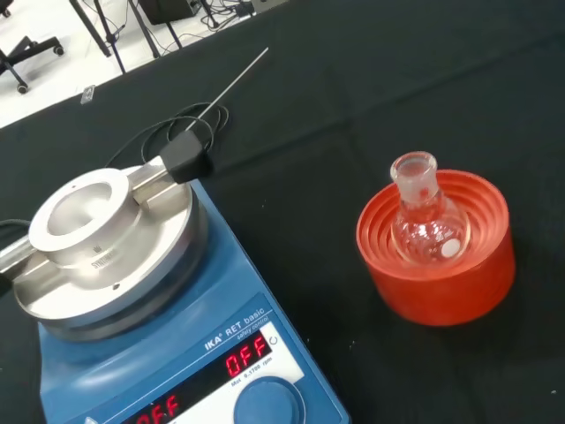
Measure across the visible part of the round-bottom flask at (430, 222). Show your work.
True size ≈ 7.0 cm
Edge pixels: (428, 153), (432, 265)
Size in the image = √((432 - 428)² + (265 - 153)²) = 112 px
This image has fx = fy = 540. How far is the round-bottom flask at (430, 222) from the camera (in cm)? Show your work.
Distance = focal length × true size / size in the image = 540 × 7.0 / 112 = 33.8 cm
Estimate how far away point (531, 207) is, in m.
0.385
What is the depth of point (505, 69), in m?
0.503
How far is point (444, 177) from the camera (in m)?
0.365
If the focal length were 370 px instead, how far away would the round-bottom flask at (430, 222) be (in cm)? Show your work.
Distance = focal length × true size / size in the image = 370 × 7.0 / 112 = 23.1 cm
